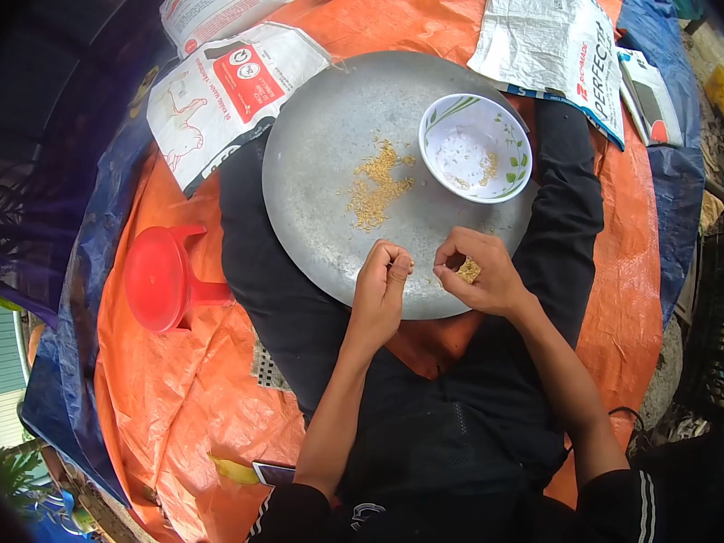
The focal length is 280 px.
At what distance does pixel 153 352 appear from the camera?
21.81 inches

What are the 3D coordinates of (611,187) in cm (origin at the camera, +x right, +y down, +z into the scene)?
(50.8, -17.2, 37.5)

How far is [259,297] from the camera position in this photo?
1.278 feet

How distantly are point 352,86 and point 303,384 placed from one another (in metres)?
0.522

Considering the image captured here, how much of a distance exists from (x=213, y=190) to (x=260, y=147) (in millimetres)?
167

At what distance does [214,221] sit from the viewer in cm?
55.1

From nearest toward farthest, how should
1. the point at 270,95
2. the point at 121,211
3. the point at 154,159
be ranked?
the point at 270,95, the point at 121,211, the point at 154,159

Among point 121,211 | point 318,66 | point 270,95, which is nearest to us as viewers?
point 318,66

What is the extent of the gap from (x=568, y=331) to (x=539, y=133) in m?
0.360

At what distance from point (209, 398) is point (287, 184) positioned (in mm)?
532

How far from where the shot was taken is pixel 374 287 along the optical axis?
0.968 ft

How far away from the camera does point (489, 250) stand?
0.879 ft

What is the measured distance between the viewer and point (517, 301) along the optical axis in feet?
0.926

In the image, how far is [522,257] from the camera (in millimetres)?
365

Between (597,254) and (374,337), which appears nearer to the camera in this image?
(374,337)

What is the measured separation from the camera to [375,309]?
0.295 m

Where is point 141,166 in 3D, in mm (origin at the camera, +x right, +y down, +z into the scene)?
(-653, -309, 584)

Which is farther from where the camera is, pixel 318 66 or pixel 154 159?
pixel 154 159

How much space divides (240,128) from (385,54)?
321 millimetres

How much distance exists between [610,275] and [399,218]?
443 mm

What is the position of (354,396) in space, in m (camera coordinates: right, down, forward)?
(-0.010, 0.155, 0.321)

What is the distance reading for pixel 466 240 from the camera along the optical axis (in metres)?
0.283
